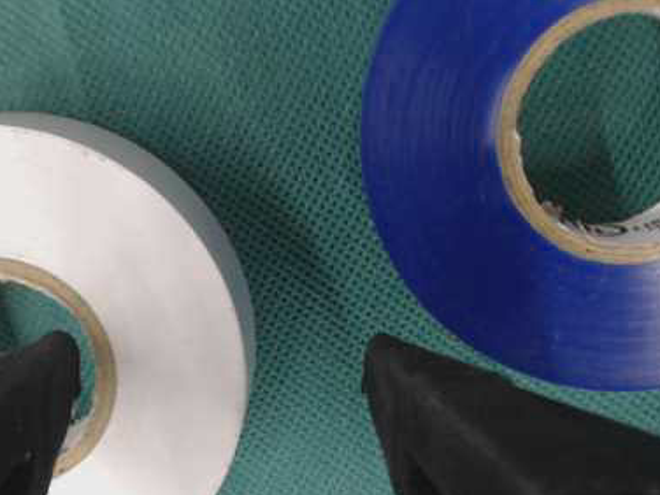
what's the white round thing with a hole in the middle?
it's a roll of white tape.
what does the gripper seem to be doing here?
picking up a roll of tape
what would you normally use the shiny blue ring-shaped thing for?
it's normally used for sticking or wrapping things, like covering wires.
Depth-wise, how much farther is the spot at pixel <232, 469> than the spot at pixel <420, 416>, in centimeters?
6.5 cm.
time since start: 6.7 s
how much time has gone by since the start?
6.7 seconds have gone by since the start.
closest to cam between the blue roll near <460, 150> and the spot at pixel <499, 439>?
The spot at pixel <499, 439>.
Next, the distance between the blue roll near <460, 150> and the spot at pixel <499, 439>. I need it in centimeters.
6.2 cm.
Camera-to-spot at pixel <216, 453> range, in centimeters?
16.9 cm.
